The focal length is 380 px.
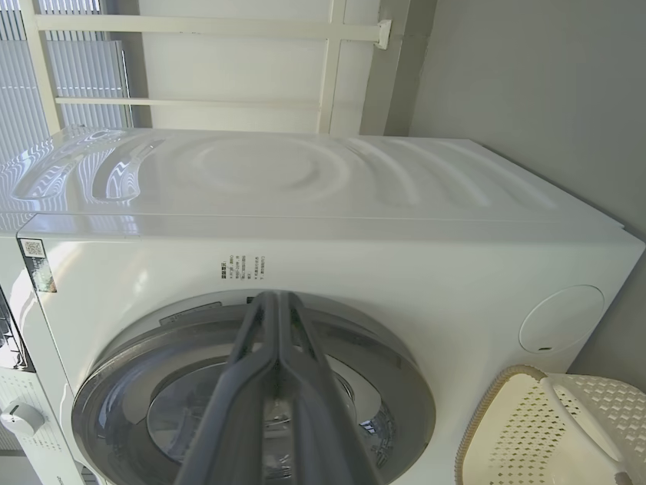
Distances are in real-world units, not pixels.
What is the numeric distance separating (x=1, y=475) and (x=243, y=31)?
218.3 centimetres

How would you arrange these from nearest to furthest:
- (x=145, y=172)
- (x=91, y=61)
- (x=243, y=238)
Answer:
(x=243, y=238), (x=145, y=172), (x=91, y=61)

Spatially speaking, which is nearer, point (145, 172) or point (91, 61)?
point (145, 172)

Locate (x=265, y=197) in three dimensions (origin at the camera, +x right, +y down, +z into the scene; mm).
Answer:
(-70, -55, 458)

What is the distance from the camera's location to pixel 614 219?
0.498 meters

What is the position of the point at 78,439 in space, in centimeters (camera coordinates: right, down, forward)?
(-29.3, 24.0, 41.8)

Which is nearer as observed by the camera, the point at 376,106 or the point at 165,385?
the point at 165,385

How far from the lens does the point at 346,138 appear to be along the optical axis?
2.331 feet

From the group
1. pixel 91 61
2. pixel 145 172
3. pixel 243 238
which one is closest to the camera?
pixel 243 238

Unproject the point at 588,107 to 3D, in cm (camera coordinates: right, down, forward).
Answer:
(34.1, -17.4, 52.9)

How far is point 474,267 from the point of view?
42.3 cm

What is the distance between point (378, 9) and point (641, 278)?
2.924ft

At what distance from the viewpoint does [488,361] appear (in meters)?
0.509

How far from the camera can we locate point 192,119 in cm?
103.9

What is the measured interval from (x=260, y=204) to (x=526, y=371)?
36.5cm

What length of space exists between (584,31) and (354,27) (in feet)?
1.968

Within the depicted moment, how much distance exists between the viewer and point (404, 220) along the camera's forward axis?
443mm

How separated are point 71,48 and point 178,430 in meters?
0.981

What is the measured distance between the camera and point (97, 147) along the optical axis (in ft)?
1.811

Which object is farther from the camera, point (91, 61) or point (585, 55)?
point (91, 61)

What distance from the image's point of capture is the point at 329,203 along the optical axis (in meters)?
0.464

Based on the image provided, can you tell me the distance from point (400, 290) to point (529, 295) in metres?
0.149

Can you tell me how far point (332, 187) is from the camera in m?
0.507
